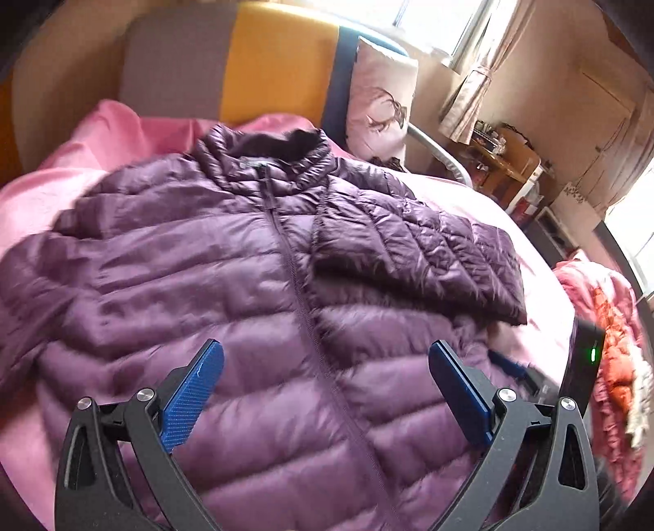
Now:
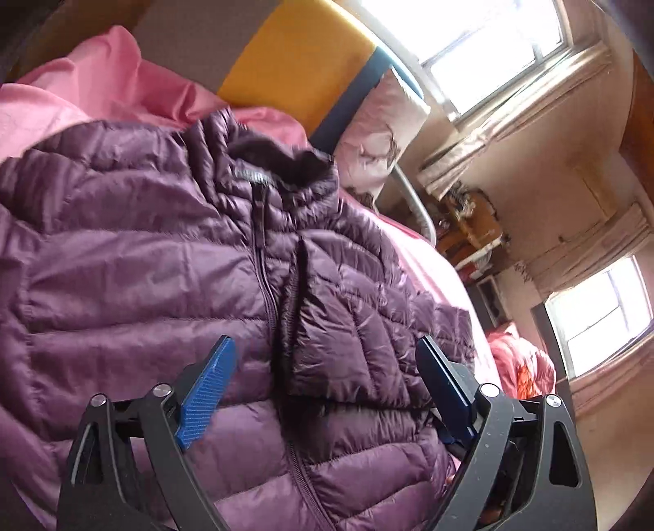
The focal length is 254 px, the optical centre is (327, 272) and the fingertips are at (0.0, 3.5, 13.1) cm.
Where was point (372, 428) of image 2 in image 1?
[401, 335]
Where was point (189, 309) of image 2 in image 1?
[215, 255]
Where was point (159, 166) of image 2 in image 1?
[178, 177]
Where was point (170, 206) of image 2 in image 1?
[192, 198]
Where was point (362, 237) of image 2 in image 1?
[366, 182]
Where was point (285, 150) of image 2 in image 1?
[277, 136]
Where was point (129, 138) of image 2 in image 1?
[151, 168]
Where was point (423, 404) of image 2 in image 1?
[463, 300]
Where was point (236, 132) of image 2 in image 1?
[234, 138]
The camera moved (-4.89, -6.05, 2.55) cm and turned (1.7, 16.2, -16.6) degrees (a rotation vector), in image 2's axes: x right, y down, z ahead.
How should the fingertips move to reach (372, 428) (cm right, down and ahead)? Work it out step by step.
In image 1: (401, 335)
Lens distortion: too large to triangulate
Estimated depth ≈ 17.1 cm
Right of the camera ≈ 3.6 cm
Down from the camera ≈ 12.3 cm
From the fingertips = (right, down, depth) − fingertips = (3.6, 12.3, 17.1) − (0.0, 3.5, 13.1) = (3.6, 8.8, 4.0) cm
Between the fingers? no
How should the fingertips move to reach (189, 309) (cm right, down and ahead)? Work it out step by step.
In image 1: (215, 255)
Lens distortion: too large to triangulate
Estimated depth ≈ 12.9 cm
Right of the camera ≈ -7.9 cm
Down from the camera ≈ 2.1 cm
From the fingertips = (right, down, depth) − fingertips = (-7.9, 2.1, 12.9) − (0.0, 3.5, 13.1) = (-7.9, -1.4, -0.2) cm
Between the fingers? no
